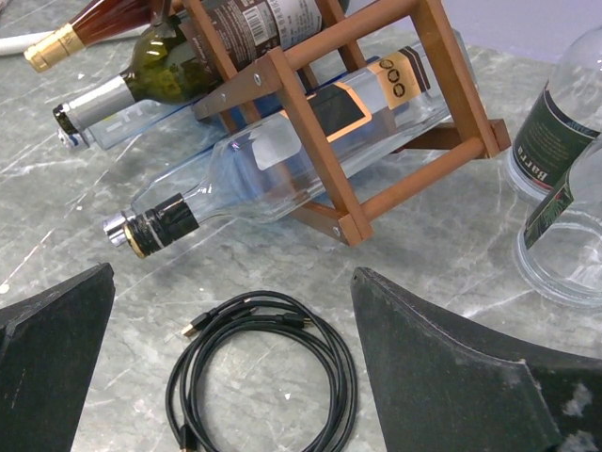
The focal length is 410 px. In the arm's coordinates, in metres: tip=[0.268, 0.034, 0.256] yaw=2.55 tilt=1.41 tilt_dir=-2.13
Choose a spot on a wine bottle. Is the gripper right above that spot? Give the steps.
Wine bottle: pixel (93, 28)
Spot straight below the gripper: (290, 387)
Gap right in the picture ~ -0.190 m
Gap up in the picture ~ 0.360 m
Picture right, in the arm's axes = (cos(yaw), sin(yaw)) = (cos(2.55), sin(2.55)) = (-0.830, 0.558)
Picture up, in the arm's axes = (-sin(yaw), cos(yaw)) = (-0.558, -0.830)
Move = gap right * picture right + gap up * picture up = -0.190 * (-0.830, 0.558) + 0.360 * (-0.558, -0.830) = (-0.043, -0.405) m
Goal = tip + move = (0.268, 0.034) + (-0.043, -0.405) = (0.225, -0.371) m
Distance to move = sqrt((-0.043)**2 + (-0.405)**2) = 0.407 m
Lined up (within 0.02 m)? 0.407 >= 0.02, so no
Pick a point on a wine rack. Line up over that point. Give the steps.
Wine rack: pixel (472, 137)
Spot straight below the gripper: (290, 387)
Gap right in the picture ~ 0.141 m
Gap up in the picture ~ 0.127 m
Picture right, in the arm's axes = (cos(yaw), sin(yaw)) = (cos(2.55), sin(2.55)) = (-0.830, 0.558)
Picture up, in the arm's axes = (-sin(yaw), cos(yaw)) = (-0.558, -0.830)
Move = gap right * picture right + gap up * picture up = 0.141 * (-0.830, 0.558) + 0.127 * (-0.558, -0.830) = (-0.188, -0.027) m
Goal = tip + move = (0.268, 0.034) + (-0.188, -0.027) = (0.080, 0.007) m
Distance to move = sqrt((-0.188)**2 + (-0.027)**2) = 0.190 m
Lined up before the move (within 0.02 m)? 0.190 >= 0.02, so no
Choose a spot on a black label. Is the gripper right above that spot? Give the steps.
Black label: pixel (553, 138)
Spot straight below the gripper: (290, 387)
Gap right in the picture ~ 0.236 m
Gap up in the picture ~ 0.174 m
Picture right, in the arm's axes = (cos(yaw), sin(yaw)) = (cos(2.55), sin(2.55)) = (-0.830, 0.558)
Picture up, in the arm's axes = (-sin(yaw), cos(yaw)) = (-0.558, -0.830)
Move = gap right * picture right + gap up * picture up = 0.236 * (-0.830, 0.558) + 0.174 * (-0.558, -0.830) = (-0.293, -0.013) m
Goal = tip + move = (0.268, 0.034) + (-0.293, -0.013) = (-0.025, 0.021) m
Distance to move = sqrt((-0.293)**2 + (-0.013)**2) = 0.293 m
Lined up (within 0.02 m)? 0.293 >= 0.02, so no
